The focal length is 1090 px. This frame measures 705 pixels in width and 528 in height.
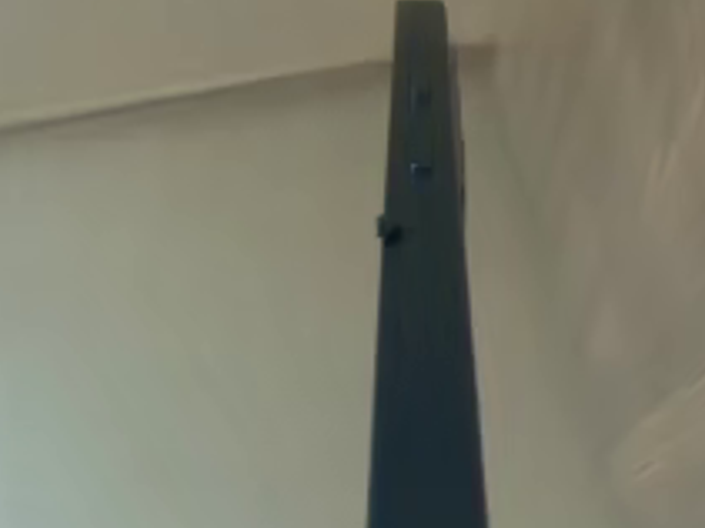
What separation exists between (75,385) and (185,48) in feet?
1.060

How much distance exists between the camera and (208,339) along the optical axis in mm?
1015

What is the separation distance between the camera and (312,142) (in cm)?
107.5

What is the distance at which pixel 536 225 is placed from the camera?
934 mm

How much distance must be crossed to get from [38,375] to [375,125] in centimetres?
39.5

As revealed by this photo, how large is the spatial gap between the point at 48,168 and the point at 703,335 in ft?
2.337

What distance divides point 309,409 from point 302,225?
0.179 meters

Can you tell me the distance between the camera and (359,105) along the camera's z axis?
1087mm

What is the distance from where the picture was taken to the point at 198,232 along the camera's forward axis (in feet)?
3.448

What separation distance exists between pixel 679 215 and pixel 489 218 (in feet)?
1.477

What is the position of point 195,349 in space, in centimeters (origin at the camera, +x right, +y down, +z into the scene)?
(-14.1, 7.9, 101.2)

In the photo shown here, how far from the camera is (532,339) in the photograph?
97.7 centimetres

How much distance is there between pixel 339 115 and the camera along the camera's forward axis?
42.67 inches

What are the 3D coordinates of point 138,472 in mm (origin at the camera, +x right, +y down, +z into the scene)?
(-187, 186, 978)

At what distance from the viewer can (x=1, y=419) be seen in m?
1.007

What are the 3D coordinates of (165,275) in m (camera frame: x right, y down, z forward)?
(-0.172, 0.012, 1.039)

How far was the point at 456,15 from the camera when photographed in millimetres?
919
